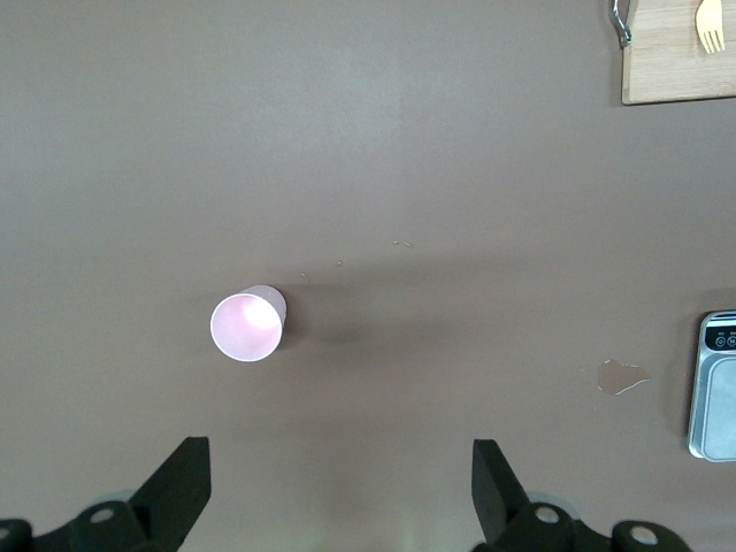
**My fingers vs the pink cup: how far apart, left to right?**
Left 143mm

